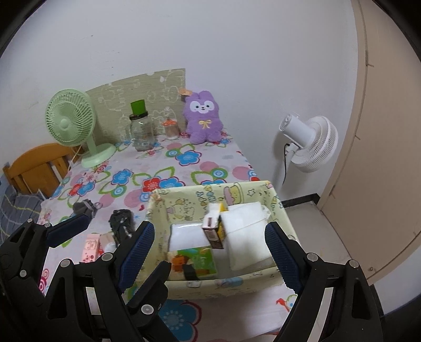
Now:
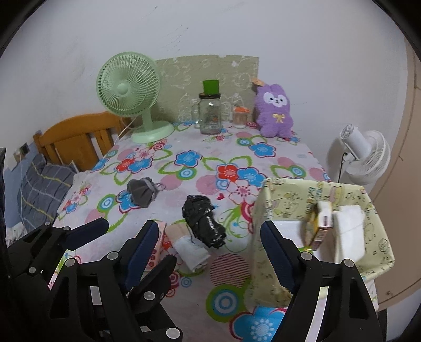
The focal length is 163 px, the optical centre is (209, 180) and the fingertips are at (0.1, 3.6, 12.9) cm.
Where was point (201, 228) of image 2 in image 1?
[120, 236]
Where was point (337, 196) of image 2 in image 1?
[235, 196]
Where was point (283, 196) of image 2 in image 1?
[175, 203]
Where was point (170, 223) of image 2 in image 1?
[103, 234]
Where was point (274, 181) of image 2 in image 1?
[160, 192]
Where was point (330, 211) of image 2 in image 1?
[218, 212]
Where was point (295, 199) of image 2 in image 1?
[188, 204]
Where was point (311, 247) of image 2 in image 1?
[212, 246]
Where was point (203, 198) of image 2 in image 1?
[125, 211]
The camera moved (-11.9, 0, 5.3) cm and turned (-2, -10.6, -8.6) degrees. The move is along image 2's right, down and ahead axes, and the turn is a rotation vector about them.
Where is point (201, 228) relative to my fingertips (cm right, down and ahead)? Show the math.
Same point in image 1: (120, 236)
Lens distortion: too large to triangulate
Estimated depth ≈ 24.3 cm
Right of the camera ≈ -1.2 cm
Down from the camera ≈ 7.4 cm
Offset = (right, down, depth) - fingertips = (-1.2, 7.4, 24.3) - (0.1, 3.6, 12.9) = (-1.3, 3.8, 11.4) cm
Would closing now pinch that exact spot? no
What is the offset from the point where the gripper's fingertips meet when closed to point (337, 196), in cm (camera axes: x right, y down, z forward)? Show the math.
Same point in image 1: (235, 196)
Lens distortion: too large to triangulate
Estimated depth ≈ 20.1 cm
Right of the camera ≈ 20.8 cm
Down from the camera ≈ 2.7 cm
Offset = (right, down, depth) - fingertips = (20.8, 2.7, 20.1) - (0.1, 3.6, 12.9) = (20.7, -0.9, 7.2) cm
Would closing now pinch that exact spot? no
